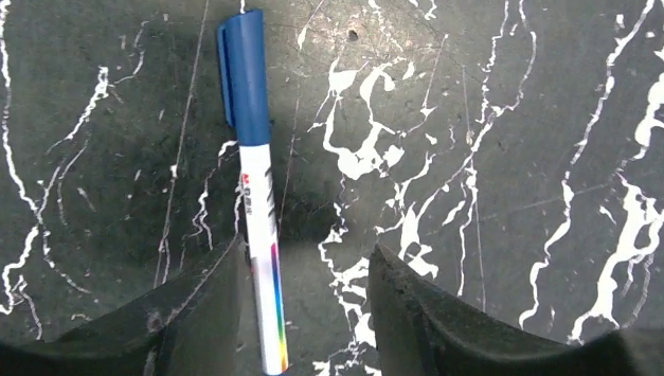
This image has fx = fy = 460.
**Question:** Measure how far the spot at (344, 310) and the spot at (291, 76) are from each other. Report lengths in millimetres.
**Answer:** 96 mm

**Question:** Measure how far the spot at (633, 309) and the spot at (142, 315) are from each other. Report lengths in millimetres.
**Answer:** 223 mm

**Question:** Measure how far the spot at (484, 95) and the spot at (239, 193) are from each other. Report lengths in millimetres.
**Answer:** 96 mm

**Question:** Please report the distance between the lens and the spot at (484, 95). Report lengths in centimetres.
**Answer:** 17.1 cm

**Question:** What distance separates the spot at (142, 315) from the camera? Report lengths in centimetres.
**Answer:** 8.4 cm

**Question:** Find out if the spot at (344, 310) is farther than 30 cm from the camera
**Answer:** nope

